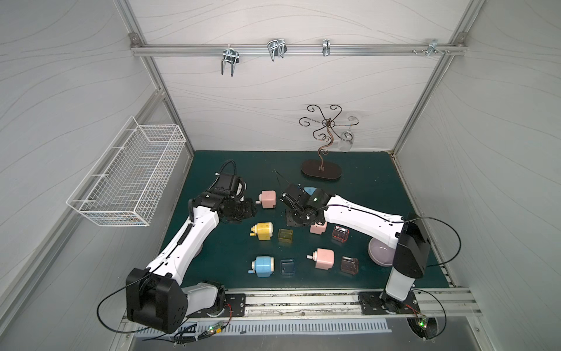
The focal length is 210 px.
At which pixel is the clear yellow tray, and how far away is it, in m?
(285, 236), 0.916 m
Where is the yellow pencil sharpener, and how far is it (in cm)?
(264, 231), 85.6 cm
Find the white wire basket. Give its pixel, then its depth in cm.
(149, 157), 77.9 cm
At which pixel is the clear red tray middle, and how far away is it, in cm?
(339, 234), 91.6 cm
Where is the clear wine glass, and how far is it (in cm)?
(344, 144), 102.8 cm
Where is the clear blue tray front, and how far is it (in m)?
(287, 268), 0.835 m
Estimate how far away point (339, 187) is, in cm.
110.5
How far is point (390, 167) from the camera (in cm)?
118.5
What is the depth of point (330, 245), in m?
0.901
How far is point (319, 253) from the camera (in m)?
0.797
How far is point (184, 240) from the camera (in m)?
0.466
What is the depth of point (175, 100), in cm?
100.8
